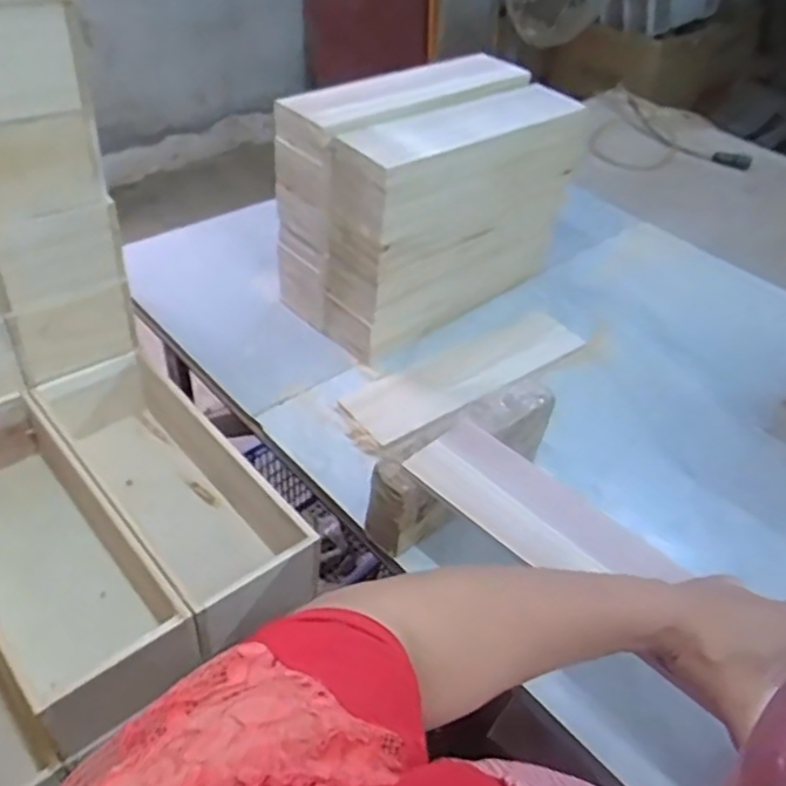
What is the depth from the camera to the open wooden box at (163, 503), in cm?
73.1
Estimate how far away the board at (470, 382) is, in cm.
86.8
